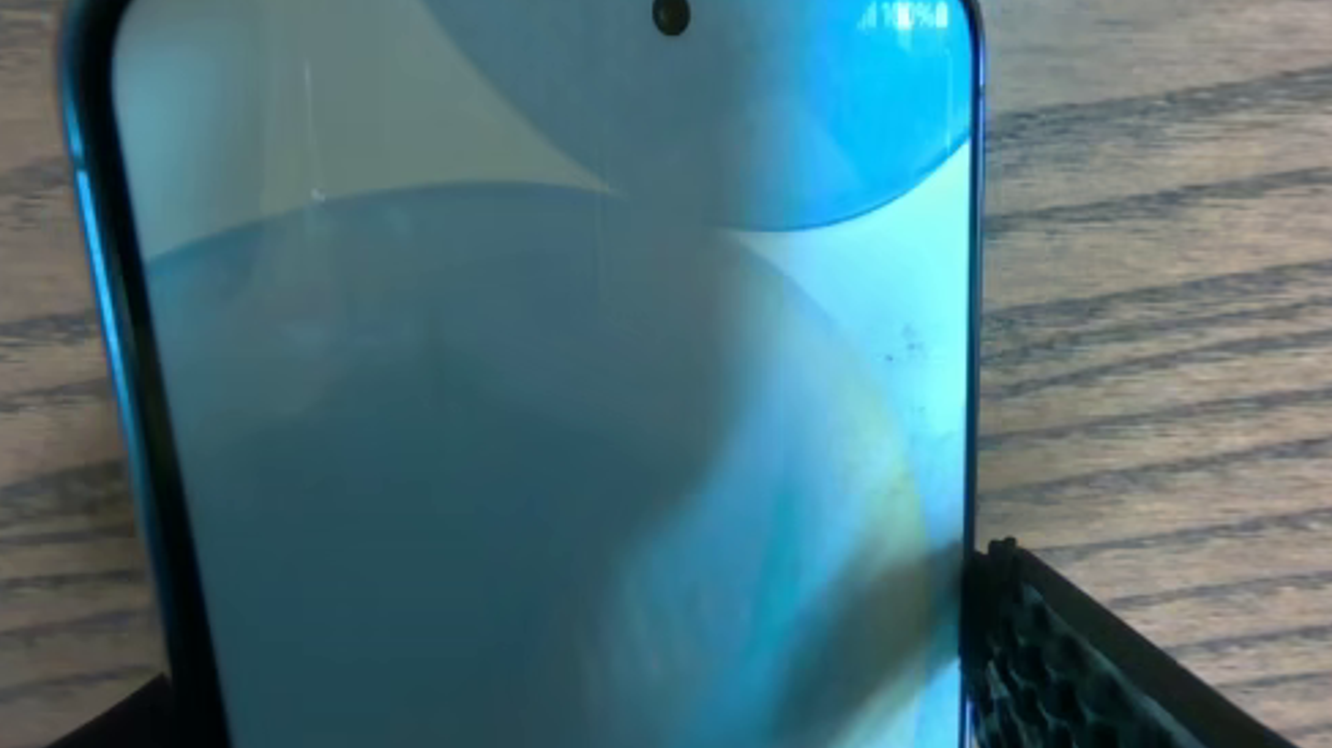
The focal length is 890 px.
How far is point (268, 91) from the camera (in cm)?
6.4
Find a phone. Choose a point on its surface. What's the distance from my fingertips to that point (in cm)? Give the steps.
Where the fingertips would meet: pixel (645, 602), depth ≈ 9.5 cm
Phone: pixel (528, 178), depth ≈ 7.0 cm
Forward = object depth − fingertip depth = 7.0 − 9.5 = -2.5 cm
Right of the fingertips ≈ -0.9 cm
Down from the fingertips ≈ -4.2 cm
Straight-line distance = √(forward² + right² + down²) = √((-2.5)² + (-0.9)² + (-4.2)²) = 5.0 cm
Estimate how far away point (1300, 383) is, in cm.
10.0
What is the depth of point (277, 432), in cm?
6.9
